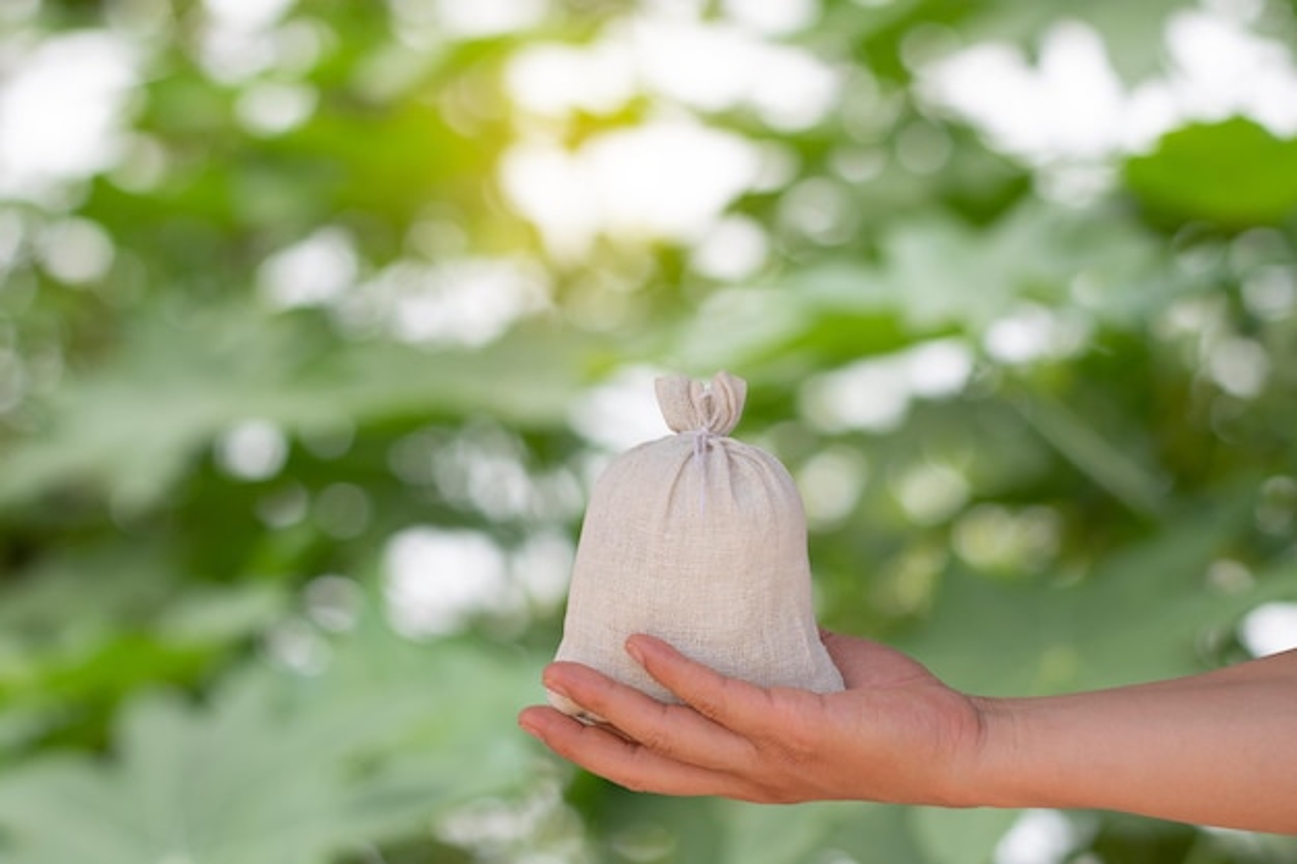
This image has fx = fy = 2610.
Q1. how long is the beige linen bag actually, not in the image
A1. About 12.0 centimeters.

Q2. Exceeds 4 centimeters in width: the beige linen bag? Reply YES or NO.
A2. YES.

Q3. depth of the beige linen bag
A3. It's 96.2 centimeters away.

